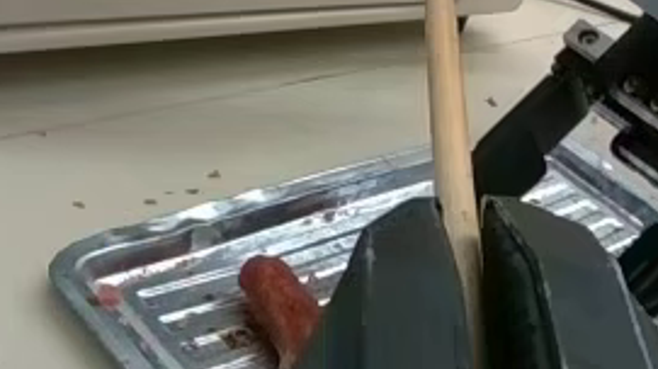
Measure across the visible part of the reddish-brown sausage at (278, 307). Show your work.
Physical size ≈ 2.0 cm
Edge pixels: (251, 326), (308, 289)
Size in the image = √((308 − 251)² + (326 − 289)²) = 68 px
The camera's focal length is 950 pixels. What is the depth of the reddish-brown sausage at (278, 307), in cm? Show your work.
Distance = focal length × physical size / size in the image = 950 × 2.0 / 68 = 27.9 cm
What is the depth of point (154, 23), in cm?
41.3
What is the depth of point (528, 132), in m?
0.313
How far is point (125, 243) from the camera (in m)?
0.295
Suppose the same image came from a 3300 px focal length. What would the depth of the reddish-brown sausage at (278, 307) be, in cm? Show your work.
Distance = focal length × physical size / size in the image = 3300 × 2.0 / 68 = 97.1 cm
